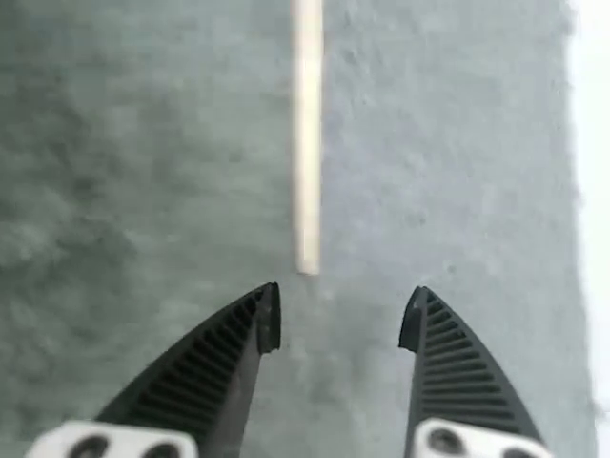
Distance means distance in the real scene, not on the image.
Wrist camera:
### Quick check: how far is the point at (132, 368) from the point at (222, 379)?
5.8 cm

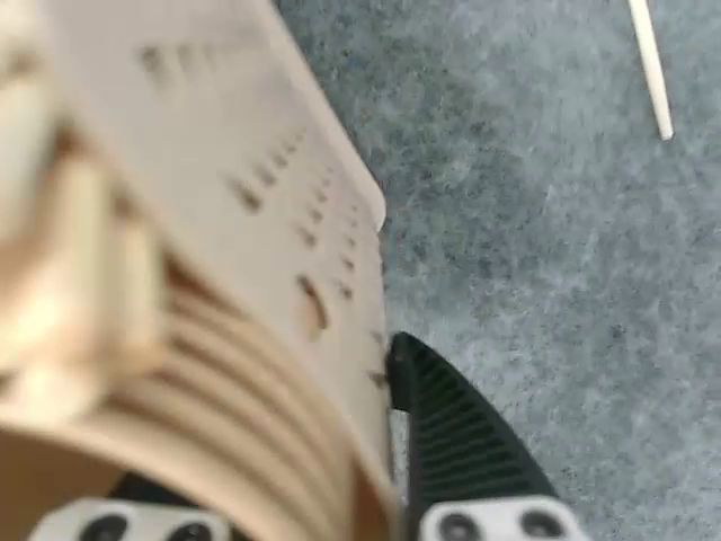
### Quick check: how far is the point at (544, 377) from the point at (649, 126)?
12.3 cm

